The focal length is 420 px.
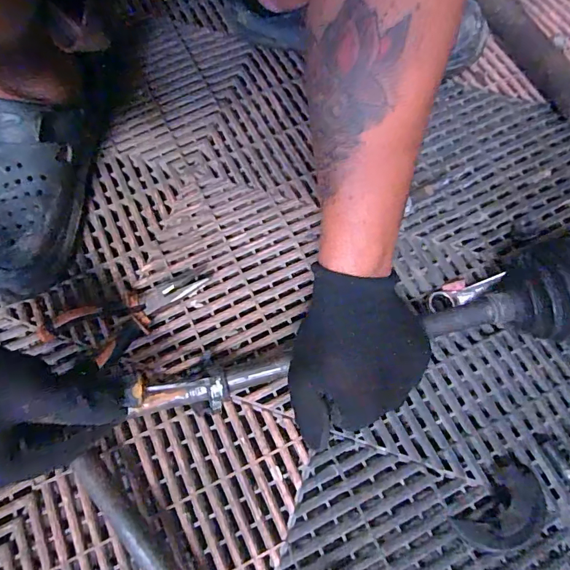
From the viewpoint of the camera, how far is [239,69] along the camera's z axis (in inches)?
19.41

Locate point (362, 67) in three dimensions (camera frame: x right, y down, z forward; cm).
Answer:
(4.2, -12.0, 23.2)

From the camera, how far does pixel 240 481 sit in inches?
13.37

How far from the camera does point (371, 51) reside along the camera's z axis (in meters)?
0.227

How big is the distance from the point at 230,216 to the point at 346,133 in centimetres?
19.9

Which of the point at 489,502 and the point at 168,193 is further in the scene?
the point at 168,193

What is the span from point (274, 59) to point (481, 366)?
1.320 feet

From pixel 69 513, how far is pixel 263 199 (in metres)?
0.320

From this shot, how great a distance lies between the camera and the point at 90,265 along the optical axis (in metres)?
0.414

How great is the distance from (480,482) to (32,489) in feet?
1.174

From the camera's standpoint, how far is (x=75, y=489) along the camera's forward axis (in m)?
0.340

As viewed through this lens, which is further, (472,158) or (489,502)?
(472,158)

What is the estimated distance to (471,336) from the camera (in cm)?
37.8

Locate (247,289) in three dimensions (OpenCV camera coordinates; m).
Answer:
(-0.035, 0.004, 0.396)

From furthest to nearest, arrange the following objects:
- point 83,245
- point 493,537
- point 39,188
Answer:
point 83,245, point 39,188, point 493,537

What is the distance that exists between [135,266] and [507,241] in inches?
14.20

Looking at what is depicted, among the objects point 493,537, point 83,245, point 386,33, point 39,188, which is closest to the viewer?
point 386,33

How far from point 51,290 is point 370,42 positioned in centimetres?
34.4

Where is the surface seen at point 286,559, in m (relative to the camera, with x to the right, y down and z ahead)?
(0.001, 0.209, 0.321)

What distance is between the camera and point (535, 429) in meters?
0.350

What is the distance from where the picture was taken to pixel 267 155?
17.80 inches

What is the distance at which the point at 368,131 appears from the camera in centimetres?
25.0

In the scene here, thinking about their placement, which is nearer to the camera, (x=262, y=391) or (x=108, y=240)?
(x=262, y=391)
